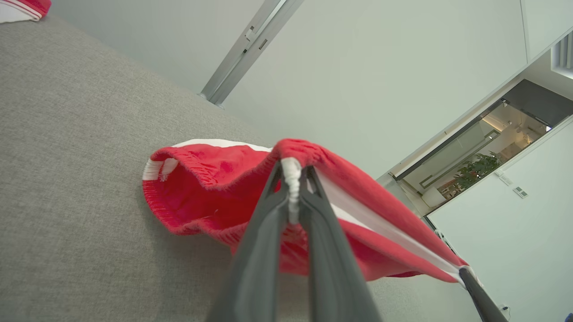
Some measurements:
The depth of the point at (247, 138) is 0.417 m.
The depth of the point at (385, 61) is 0.797 m.
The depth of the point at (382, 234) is 0.120 m.
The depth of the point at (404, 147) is 1.143 m.
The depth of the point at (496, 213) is 3.286 m.
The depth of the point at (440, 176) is 4.119 m.
